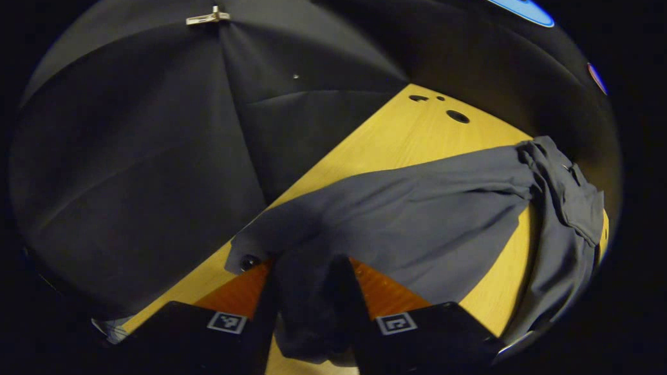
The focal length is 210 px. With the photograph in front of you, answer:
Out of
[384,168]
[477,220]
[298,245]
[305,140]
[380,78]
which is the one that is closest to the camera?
[298,245]

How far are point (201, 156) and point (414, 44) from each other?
0.598 m

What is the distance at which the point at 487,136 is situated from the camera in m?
0.319

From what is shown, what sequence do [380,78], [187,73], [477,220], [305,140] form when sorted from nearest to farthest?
[477,220] → [187,73] → [380,78] → [305,140]

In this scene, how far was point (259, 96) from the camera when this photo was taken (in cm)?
43.7

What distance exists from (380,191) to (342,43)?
0.441 meters

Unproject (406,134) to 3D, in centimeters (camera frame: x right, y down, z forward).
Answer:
(11.6, -9.3, 30.1)

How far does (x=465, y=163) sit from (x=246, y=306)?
29.1 cm

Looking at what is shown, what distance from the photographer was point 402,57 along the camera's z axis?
15.92 inches

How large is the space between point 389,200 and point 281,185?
0.493 m

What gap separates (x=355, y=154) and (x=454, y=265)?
18.9cm

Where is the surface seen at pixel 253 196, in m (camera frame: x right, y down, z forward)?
(-0.243, 0.034, 0.598)

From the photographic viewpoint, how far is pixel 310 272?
138 millimetres

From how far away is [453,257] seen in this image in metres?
0.149

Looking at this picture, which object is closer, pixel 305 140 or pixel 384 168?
pixel 384 168

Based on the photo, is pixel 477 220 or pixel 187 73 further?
pixel 187 73

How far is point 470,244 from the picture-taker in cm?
15.7

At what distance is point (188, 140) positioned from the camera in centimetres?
37.4

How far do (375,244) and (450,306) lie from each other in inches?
3.73

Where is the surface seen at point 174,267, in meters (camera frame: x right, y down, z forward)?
(-0.486, 0.296, 0.460)

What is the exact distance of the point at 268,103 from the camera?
46.0 centimetres

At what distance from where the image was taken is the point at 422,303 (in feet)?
0.268
